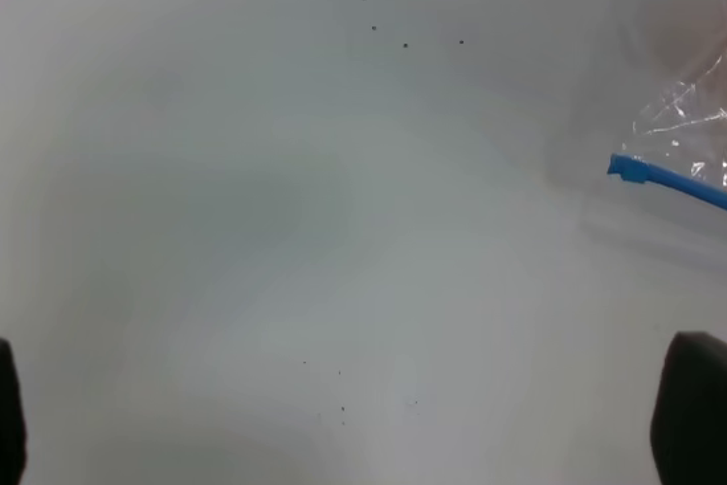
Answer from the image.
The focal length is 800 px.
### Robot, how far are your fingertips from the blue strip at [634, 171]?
around 36.4 centimetres

